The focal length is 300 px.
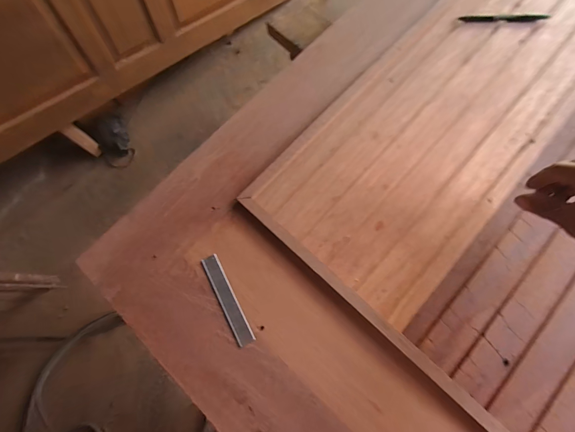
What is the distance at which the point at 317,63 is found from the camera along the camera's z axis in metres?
0.490

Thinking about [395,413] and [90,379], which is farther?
[90,379]

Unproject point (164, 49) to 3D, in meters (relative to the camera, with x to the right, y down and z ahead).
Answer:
(-0.529, -0.713, 1.273)

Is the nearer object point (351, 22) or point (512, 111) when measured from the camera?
point (512, 111)

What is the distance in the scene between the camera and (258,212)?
15.80 inches

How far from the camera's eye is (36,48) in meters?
0.998

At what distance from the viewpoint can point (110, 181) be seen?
4.470 feet

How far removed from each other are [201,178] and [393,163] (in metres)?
0.281

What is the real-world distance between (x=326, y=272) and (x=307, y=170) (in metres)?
0.150

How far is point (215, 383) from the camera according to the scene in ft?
1.158

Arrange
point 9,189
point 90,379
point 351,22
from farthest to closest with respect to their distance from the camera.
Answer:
point 9,189
point 90,379
point 351,22

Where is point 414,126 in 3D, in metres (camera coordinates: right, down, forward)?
(0.194, -0.137, 0.452)

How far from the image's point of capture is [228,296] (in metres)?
0.382

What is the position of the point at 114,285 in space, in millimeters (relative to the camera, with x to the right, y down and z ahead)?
(-227, 91, 388)

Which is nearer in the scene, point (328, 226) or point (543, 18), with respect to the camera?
point (328, 226)

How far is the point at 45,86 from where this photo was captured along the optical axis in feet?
3.712

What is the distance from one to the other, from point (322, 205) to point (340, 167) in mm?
64

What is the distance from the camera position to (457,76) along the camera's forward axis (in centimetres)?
47.3

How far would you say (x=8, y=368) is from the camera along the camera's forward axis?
3.894ft

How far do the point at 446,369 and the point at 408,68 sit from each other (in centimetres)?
43.9

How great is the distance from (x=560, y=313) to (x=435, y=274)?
15.6 cm

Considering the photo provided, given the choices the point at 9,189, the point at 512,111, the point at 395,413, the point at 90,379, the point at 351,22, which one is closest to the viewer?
the point at 395,413

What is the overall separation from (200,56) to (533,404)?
1660mm
